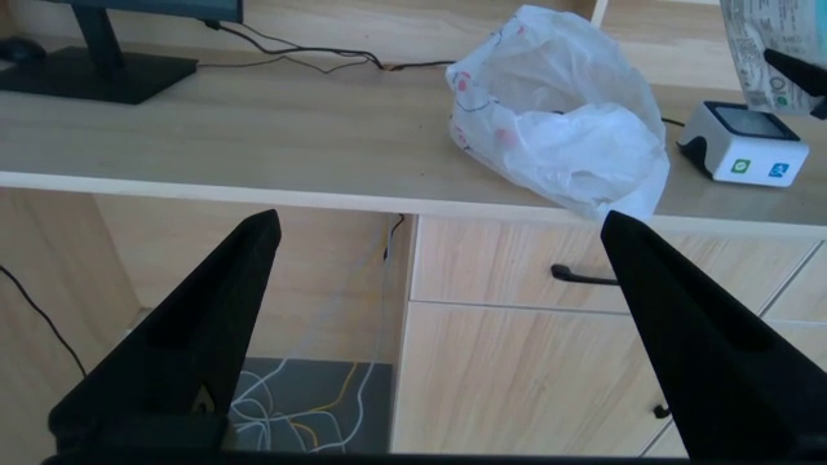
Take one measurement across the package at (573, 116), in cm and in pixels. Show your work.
True size ≈ 24.4 cm
Edge pixels: (473, 53), (667, 176)
Apparent size = √((667 - 473)² + (176 - 53)²) = 230 px
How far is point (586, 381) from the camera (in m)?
0.645
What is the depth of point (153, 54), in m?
0.707
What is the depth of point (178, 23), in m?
0.769
